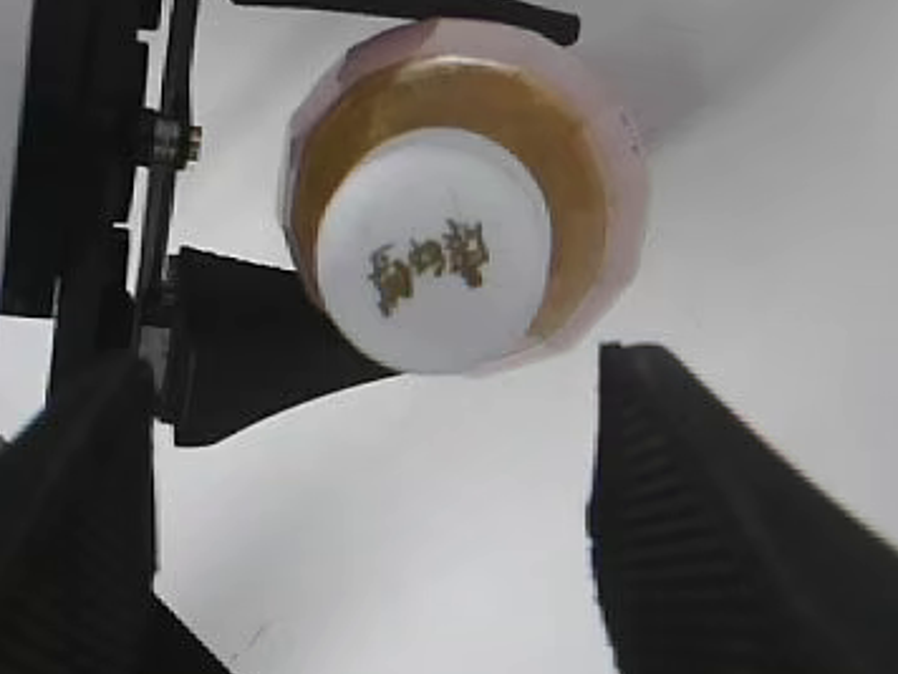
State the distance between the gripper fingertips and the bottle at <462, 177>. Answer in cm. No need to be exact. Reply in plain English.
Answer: About 6 cm.
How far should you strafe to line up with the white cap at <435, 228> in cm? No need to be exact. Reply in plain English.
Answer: 1 cm right, more or less.
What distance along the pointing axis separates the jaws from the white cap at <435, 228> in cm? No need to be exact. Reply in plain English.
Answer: 5 cm or so.
